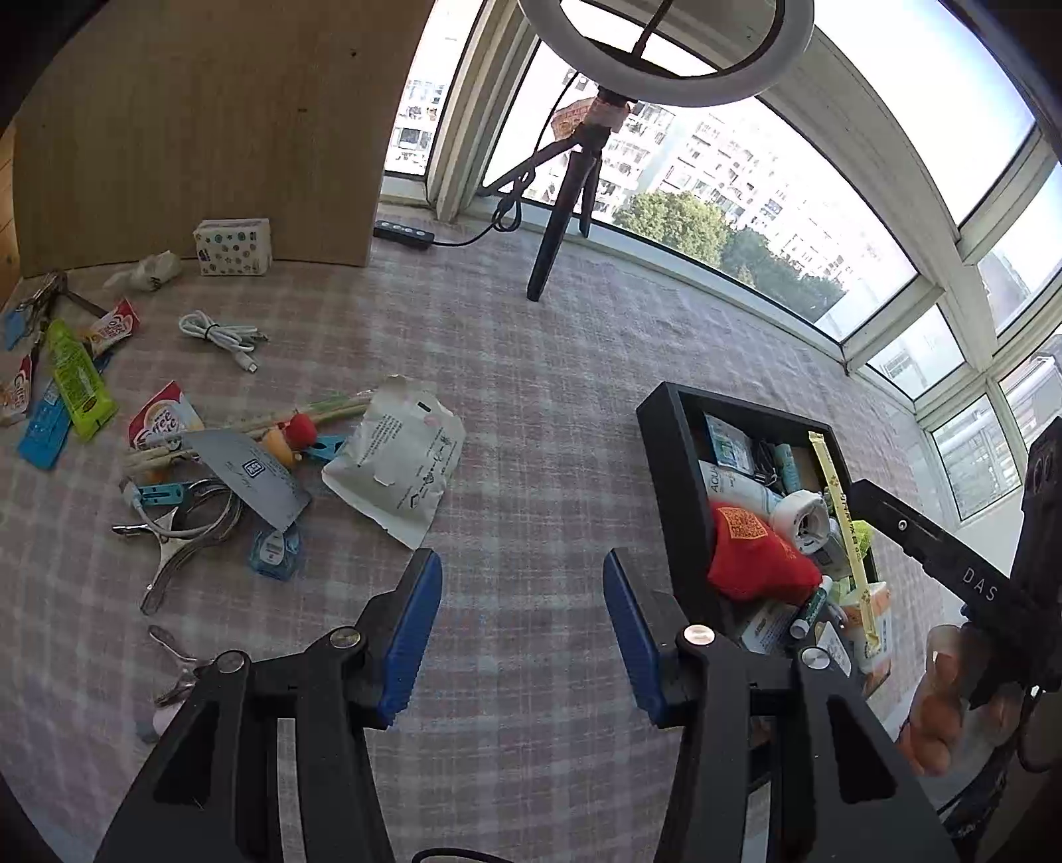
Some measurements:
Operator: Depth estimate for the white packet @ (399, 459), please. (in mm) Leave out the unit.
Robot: 240
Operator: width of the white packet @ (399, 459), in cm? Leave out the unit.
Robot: 6.9
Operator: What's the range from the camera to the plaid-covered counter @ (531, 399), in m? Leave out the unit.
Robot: 0.331
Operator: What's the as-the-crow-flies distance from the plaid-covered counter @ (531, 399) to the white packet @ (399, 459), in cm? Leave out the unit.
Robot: 13.1
